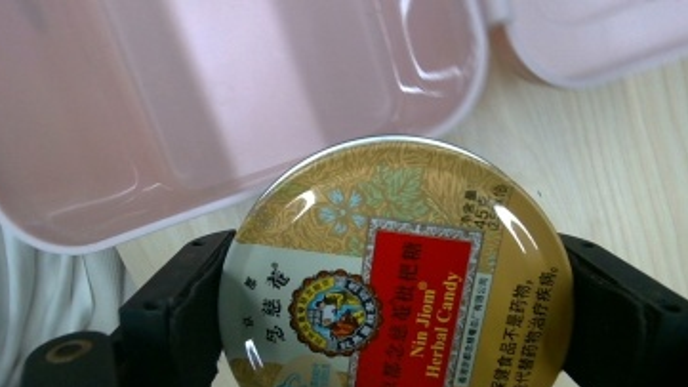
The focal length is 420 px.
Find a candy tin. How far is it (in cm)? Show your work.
Pixel: (397, 302)
Edges: (220, 296), (570, 296)
Apparent size = 570 - 220 = 350 px
Actual size ≈ 6.0 cm
Depth = focal length · actual size / apparent size = 420 · 6.0 / 350 = 7.2 cm
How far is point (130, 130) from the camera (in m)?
0.240
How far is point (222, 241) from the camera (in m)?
0.084
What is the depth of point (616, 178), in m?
0.263
